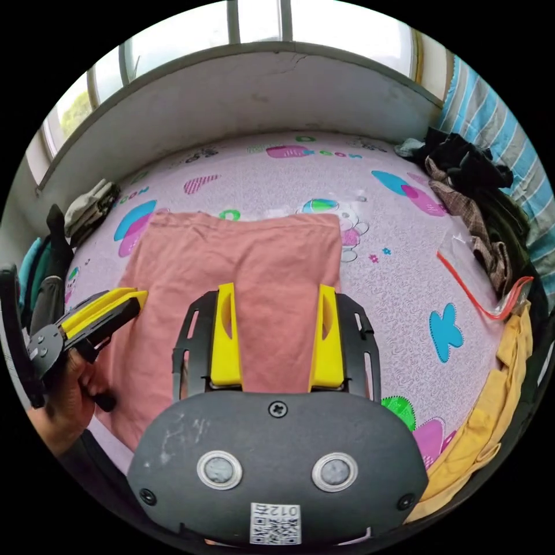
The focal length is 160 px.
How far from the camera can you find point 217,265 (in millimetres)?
225

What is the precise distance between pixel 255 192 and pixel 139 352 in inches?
14.21

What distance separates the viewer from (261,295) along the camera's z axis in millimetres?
198

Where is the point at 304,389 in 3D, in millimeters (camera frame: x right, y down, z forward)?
(29, 112, 145)

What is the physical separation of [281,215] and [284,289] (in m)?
0.15

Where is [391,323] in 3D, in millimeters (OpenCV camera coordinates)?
(152, 55, 179)

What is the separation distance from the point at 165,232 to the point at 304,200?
28.2 centimetres

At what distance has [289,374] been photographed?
155 millimetres

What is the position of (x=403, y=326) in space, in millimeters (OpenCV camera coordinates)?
(172, 61, 175)

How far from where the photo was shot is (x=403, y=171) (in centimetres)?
40.2

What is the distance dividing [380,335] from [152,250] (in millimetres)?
387

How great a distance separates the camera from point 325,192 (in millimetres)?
309

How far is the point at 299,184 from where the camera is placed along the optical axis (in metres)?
0.33

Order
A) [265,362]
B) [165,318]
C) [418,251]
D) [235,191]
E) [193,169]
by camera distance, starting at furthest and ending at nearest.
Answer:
[193,169], [235,191], [418,251], [165,318], [265,362]

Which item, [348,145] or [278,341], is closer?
[278,341]

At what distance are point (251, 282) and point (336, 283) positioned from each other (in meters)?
0.11

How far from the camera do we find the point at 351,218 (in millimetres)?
268

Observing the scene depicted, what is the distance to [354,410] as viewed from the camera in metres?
0.04

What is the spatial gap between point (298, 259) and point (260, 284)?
0.06 meters

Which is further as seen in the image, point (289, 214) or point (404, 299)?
point (289, 214)

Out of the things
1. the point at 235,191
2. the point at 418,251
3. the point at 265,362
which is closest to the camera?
the point at 265,362

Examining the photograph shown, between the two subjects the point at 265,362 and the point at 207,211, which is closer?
the point at 265,362

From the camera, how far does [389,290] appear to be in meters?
0.20
